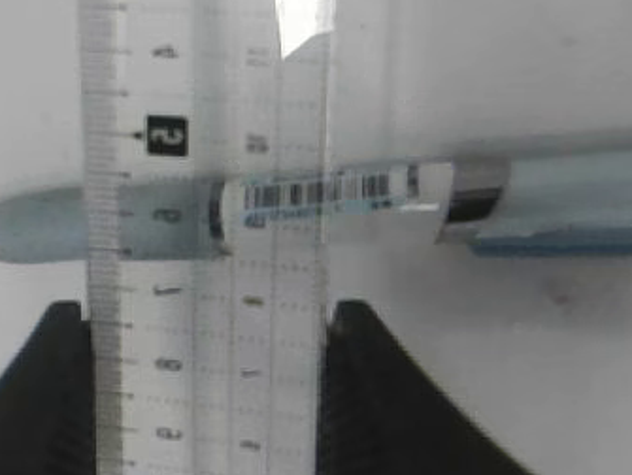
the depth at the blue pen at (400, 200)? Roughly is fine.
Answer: I'd estimate 0.13 m.
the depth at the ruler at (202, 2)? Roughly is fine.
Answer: I'd estimate 0.10 m.
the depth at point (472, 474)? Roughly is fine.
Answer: I'd estimate 0.08 m.
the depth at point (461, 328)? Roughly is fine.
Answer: I'd estimate 0.15 m.
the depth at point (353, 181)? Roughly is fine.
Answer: I'd estimate 0.13 m.
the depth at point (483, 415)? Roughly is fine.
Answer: I'd estimate 0.16 m.
